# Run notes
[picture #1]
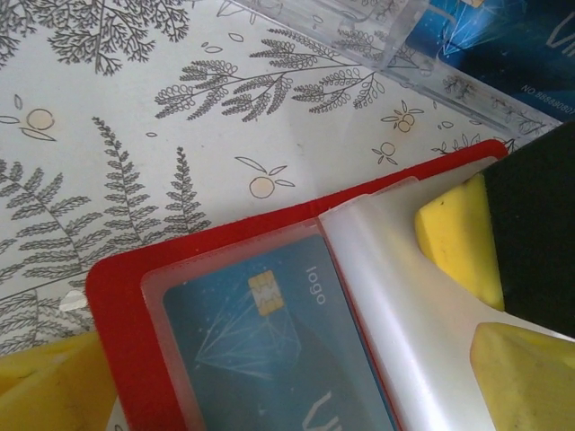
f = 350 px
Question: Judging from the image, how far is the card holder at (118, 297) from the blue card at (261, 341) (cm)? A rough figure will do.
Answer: Around 4 centimeters.

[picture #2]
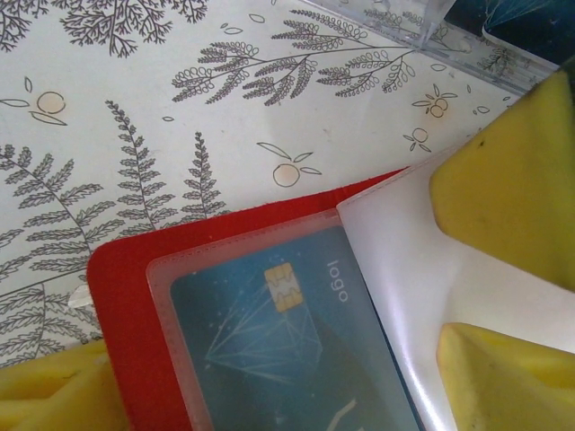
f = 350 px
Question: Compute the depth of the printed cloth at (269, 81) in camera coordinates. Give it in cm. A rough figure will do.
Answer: Maybe 12 centimeters.

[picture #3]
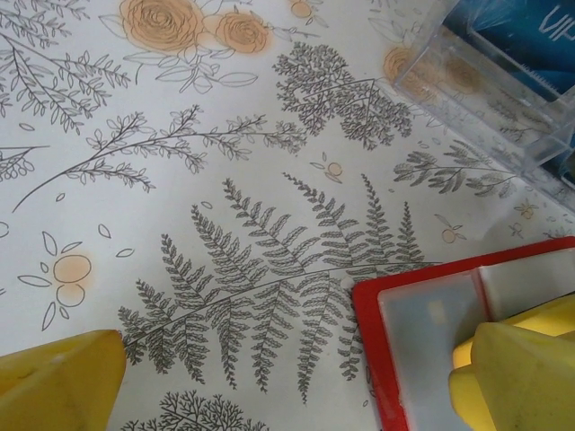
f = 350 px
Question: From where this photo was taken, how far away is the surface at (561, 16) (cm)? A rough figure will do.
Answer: I'd say 18 centimeters.

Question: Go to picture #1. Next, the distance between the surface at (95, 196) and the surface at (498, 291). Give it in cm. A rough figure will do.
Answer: Just about 12 centimeters.

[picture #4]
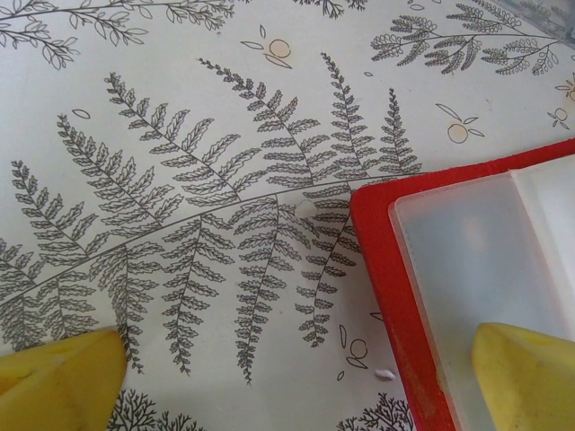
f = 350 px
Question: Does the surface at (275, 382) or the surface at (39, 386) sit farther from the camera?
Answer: The surface at (275, 382).

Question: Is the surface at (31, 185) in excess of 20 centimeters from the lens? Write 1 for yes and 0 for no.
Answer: 0

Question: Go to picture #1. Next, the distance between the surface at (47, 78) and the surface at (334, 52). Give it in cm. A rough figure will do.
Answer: Around 10 centimeters, point to point.

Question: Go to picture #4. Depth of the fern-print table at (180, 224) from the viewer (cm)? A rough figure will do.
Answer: Somewhere near 11 centimeters.

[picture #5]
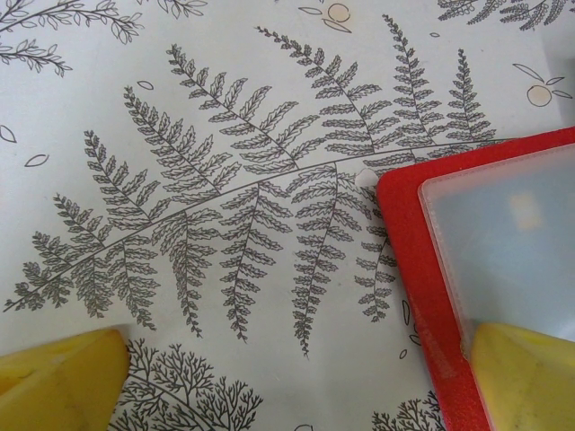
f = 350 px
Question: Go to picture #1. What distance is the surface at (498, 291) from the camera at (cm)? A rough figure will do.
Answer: Close to 9 centimeters.

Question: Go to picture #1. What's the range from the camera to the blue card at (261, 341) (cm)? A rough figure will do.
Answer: It's roughly 9 centimeters from the lens.

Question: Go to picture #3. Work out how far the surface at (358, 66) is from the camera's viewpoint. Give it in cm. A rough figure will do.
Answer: It's about 21 centimeters away.

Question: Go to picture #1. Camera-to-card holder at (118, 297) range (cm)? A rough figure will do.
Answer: 8 centimeters.

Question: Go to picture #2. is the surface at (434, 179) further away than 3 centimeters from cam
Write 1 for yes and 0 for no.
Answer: 1

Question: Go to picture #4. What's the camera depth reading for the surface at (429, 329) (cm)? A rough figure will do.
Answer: Roughly 10 centimeters from the viewpoint.

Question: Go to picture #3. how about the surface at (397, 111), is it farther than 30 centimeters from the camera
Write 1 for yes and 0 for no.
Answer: 0

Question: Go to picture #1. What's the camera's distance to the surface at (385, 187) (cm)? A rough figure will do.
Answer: Depth: 13 centimeters.

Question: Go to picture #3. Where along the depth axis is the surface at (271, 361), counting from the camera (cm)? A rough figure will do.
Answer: 15 centimeters.

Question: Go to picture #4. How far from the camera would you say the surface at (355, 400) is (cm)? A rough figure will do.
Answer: About 11 centimeters from the camera.

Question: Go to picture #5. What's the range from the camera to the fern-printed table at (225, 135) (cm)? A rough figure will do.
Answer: 11 centimeters, roughly.

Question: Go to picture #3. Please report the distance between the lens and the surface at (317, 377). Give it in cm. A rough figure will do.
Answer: It's about 15 centimeters away.

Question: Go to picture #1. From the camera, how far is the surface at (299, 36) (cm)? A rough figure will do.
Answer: About 14 centimeters.

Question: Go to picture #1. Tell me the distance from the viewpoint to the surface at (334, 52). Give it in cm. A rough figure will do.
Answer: Its depth is about 14 centimeters.

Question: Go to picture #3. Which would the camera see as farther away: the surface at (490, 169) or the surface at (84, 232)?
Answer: The surface at (490, 169), it's more distant.

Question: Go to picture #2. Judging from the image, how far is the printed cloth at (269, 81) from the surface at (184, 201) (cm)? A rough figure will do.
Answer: 5 centimeters or so.

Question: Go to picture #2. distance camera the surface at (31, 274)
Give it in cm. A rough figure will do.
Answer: The depth is 9 centimeters.

